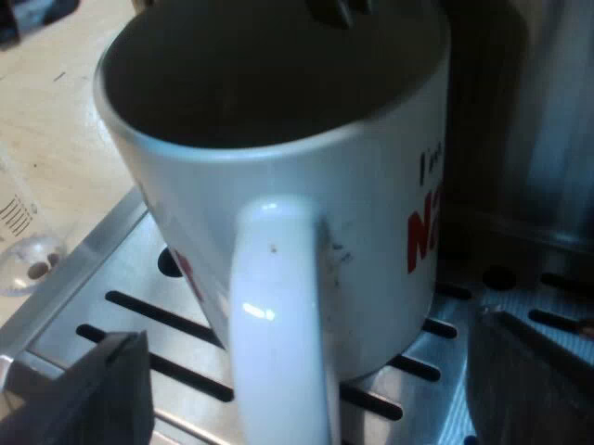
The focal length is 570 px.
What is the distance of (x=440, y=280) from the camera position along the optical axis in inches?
7.56

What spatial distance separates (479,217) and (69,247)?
209 millimetres

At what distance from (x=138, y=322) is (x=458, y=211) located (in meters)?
0.120

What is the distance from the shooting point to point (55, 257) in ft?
0.955

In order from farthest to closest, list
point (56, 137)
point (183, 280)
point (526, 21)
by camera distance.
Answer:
point (56, 137) > point (183, 280) > point (526, 21)

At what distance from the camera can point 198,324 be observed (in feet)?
0.629

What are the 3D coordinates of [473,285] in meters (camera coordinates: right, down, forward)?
(0.056, 0.017, 0.189)

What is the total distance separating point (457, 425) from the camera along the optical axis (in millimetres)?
159

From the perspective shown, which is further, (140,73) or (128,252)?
(128,252)

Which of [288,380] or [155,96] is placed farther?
[155,96]

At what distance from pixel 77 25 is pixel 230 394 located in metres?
0.414

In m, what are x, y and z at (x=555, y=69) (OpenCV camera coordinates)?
(0.067, -0.044, 0.153)

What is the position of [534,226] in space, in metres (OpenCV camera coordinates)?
(0.079, -0.002, 0.198)

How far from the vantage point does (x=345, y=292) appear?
0.139m

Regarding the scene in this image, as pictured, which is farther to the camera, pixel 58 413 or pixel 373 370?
pixel 373 370

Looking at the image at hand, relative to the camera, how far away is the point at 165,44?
6.07 inches

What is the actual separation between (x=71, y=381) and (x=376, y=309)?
0.083 metres

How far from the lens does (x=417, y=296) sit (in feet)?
0.538

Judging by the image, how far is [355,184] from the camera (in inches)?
4.50

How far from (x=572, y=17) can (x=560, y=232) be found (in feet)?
0.261

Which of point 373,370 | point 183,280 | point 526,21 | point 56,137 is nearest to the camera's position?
point 526,21

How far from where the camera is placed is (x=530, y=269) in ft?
0.625

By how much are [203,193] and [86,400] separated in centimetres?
4.5
